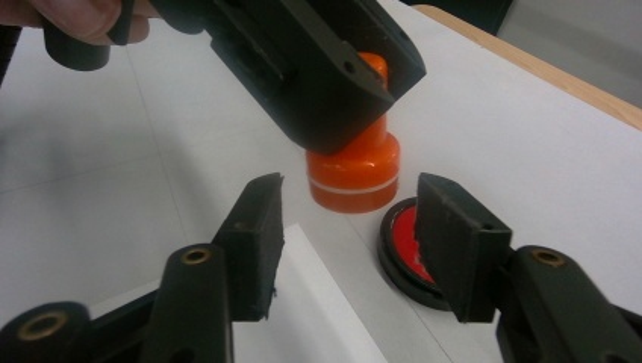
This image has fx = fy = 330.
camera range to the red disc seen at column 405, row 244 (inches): 7.1
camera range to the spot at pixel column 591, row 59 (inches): 53.1
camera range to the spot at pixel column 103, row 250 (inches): 7.0
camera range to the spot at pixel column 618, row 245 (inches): 8.0
